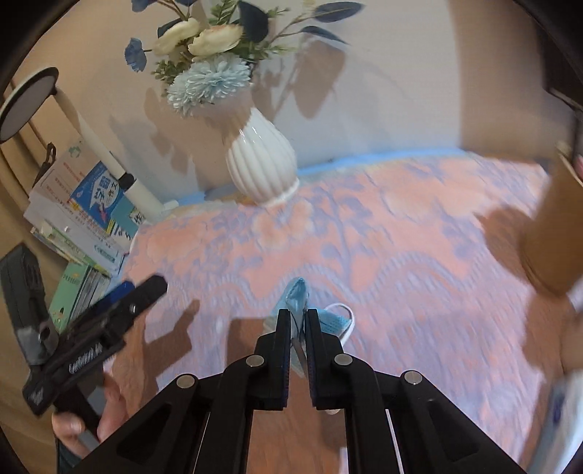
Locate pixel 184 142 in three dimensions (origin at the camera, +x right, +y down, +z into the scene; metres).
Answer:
(-0.205, -0.215, 0.341)

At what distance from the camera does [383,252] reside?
0.206 m

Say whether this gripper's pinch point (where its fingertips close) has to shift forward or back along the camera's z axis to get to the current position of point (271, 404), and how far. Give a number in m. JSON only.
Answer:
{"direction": "back", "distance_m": 0.068}

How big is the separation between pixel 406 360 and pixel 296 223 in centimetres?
19.2

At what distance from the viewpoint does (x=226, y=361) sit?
0.645 ft

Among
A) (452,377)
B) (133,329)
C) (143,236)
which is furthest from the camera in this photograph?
(143,236)

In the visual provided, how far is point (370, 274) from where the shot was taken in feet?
0.651

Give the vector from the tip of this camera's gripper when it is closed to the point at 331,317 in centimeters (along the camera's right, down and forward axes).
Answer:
(2.2, 0.1, 0.9)

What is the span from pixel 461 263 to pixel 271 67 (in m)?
0.331

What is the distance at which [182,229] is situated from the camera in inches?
13.66

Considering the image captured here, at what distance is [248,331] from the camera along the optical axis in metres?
0.209

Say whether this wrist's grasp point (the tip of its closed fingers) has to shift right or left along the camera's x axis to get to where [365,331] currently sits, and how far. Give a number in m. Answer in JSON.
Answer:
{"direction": "right", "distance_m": 0.058}

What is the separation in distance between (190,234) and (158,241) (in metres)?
0.079

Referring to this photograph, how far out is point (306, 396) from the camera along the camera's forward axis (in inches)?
6.13

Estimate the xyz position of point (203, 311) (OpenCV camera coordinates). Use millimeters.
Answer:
(-106, 63, 242)

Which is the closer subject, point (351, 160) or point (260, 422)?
point (260, 422)

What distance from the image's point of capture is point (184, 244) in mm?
326

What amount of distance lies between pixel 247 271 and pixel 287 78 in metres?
0.268

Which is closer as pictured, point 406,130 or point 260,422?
point 260,422

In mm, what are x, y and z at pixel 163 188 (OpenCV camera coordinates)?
(-308, -163, 444)

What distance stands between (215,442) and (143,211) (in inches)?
19.77

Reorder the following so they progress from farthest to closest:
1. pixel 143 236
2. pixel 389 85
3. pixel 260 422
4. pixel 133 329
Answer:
pixel 143 236 > pixel 133 329 > pixel 389 85 > pixel 260 422

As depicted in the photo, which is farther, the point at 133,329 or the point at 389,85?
the point at 133,329

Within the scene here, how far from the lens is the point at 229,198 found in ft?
1.238

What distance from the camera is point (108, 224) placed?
368 millimetres

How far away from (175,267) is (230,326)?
153 millimetres

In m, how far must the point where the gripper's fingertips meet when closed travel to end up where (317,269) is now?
0.098
